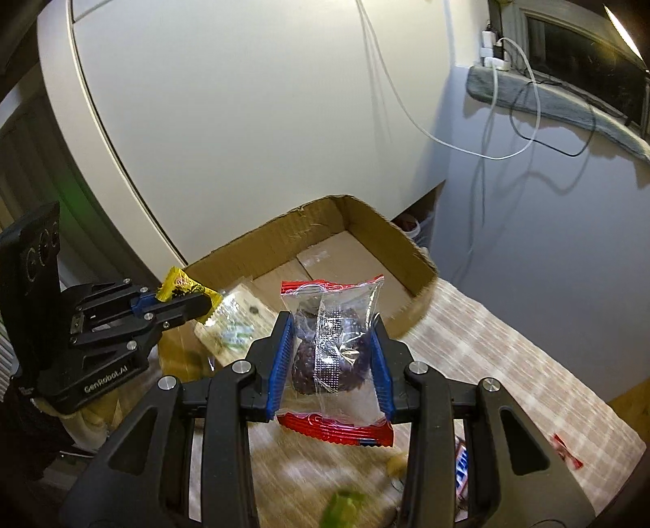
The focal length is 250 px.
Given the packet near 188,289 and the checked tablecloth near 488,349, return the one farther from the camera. The checked tablecloth is the more distant one.
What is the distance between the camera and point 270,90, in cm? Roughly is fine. Looks like 24 cm.
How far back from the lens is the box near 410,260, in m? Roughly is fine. I'd estimate 0.23 m.
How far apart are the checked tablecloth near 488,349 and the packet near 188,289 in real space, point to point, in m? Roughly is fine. Best guess: 0.27 m.
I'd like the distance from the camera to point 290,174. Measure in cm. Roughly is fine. I'd estimate 32 cm.
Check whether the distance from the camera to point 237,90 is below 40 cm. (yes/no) yes
